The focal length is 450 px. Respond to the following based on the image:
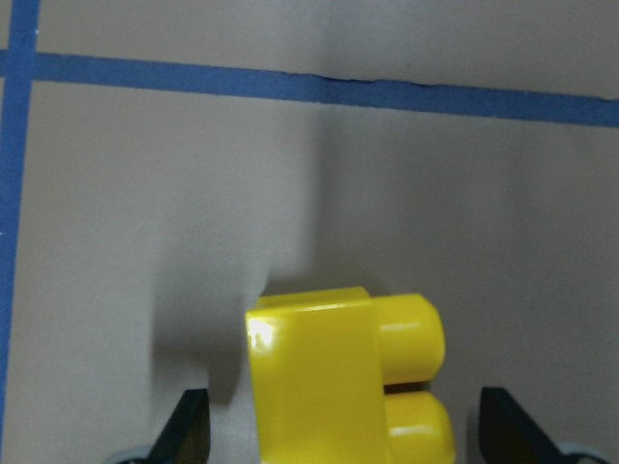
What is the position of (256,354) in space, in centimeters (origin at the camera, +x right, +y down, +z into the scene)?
(-1.6, 3.4, 12.6)

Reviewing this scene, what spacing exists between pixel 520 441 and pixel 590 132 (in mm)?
107

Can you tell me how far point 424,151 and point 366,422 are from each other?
0.091 metres

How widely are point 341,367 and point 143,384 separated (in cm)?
7.6

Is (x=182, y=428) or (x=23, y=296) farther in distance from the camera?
(x=23, y=296)

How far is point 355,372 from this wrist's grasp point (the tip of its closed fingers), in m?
0.038

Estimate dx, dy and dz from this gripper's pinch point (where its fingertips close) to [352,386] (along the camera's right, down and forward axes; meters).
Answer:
(-0.001, -0.014, -0.033)

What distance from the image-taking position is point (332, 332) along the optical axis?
0.415 ft

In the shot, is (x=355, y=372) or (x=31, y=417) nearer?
(x=355, y=372)

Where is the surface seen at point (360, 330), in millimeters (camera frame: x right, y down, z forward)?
(14, 27, 127)

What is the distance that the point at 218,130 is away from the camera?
0.517 ft

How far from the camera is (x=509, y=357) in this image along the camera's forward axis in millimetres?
158

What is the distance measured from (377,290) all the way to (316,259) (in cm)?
2.4

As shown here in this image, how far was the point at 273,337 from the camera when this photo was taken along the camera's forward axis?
12.6 cm

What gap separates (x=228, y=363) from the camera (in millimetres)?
158

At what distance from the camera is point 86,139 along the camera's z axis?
158 mm

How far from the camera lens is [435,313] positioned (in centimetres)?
13.7

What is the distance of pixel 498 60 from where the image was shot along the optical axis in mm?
157

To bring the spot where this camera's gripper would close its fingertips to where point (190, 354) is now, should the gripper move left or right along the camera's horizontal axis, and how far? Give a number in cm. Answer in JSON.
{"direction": "left", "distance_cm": 5.5}

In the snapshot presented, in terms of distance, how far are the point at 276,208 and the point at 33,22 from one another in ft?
0.354

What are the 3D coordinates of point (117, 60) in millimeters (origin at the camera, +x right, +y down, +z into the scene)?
(-68, -61, 157)

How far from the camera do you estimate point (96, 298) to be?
0.158 meters

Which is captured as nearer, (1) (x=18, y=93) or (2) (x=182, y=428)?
(2) (x=182, y=428)

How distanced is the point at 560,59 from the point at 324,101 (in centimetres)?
8.4
